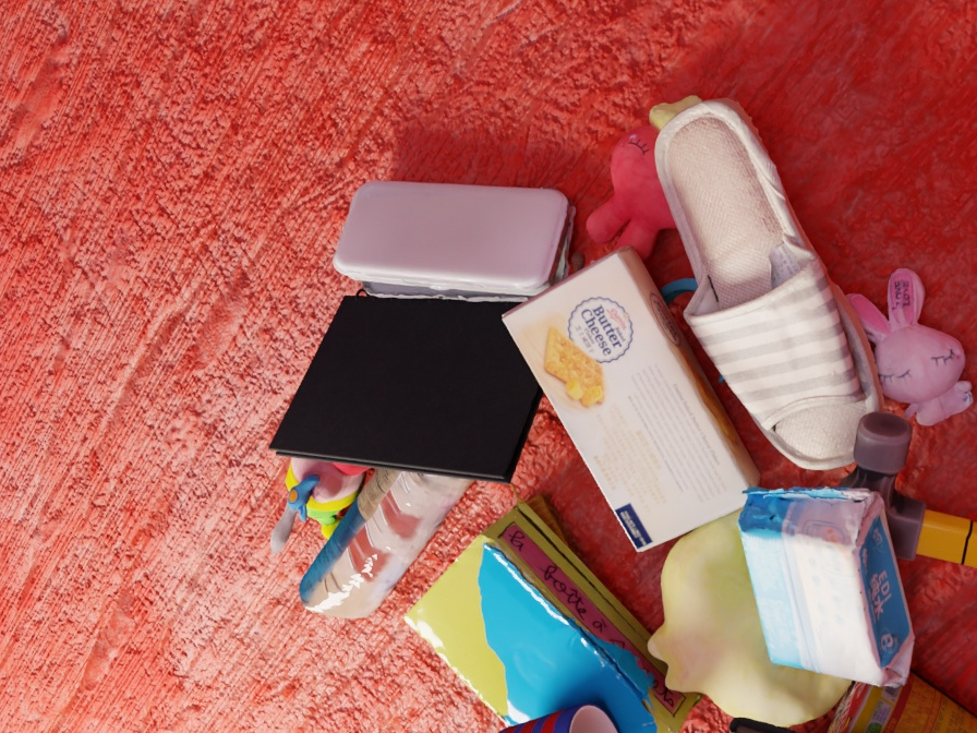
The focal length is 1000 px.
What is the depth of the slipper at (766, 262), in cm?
69.3
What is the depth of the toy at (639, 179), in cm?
75.5
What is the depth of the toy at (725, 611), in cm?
75.6
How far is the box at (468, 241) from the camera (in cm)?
82.9
